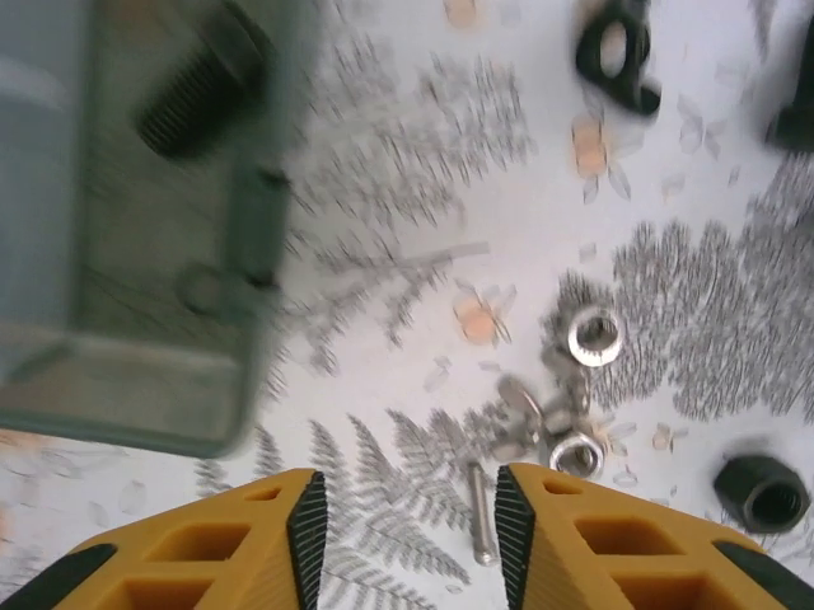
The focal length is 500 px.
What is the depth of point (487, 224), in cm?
15.4
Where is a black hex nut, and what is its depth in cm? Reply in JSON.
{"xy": [758, 489], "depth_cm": 16.3}
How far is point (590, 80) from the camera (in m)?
0.144
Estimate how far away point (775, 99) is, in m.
0.150
